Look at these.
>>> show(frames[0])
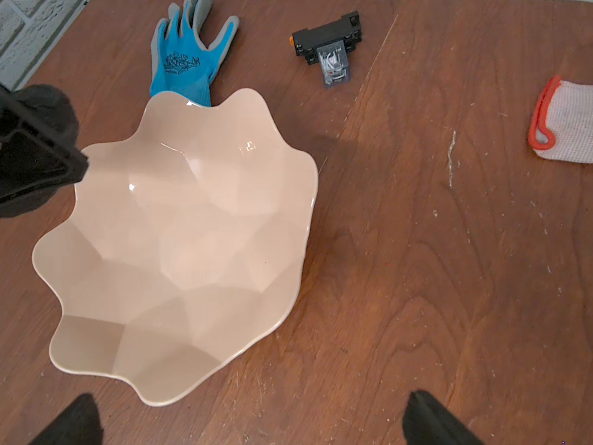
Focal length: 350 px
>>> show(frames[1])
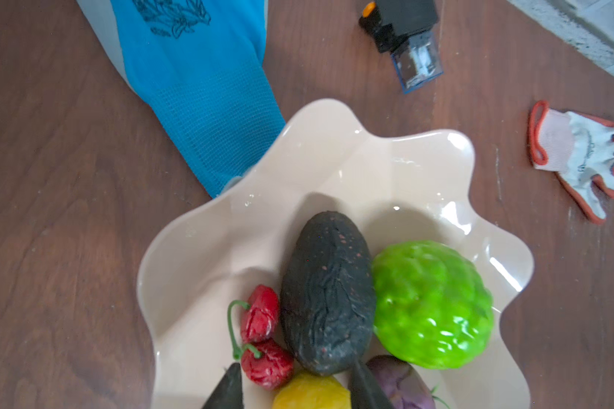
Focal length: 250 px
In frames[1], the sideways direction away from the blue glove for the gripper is right.
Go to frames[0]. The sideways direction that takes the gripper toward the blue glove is left.
